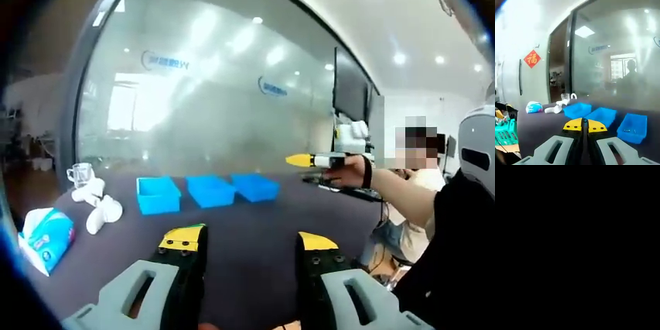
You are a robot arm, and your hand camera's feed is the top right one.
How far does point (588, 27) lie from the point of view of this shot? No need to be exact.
Approx. 69 cm.
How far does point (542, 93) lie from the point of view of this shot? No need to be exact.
Approx. 160 cm.
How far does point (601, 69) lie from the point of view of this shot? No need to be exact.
Approx. 63 cm.
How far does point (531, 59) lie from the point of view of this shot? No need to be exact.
Approx. 138 cm.
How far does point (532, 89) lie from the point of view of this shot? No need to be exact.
Approx. 147 cm.
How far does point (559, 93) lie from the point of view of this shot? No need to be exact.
Approx. 152 cm.
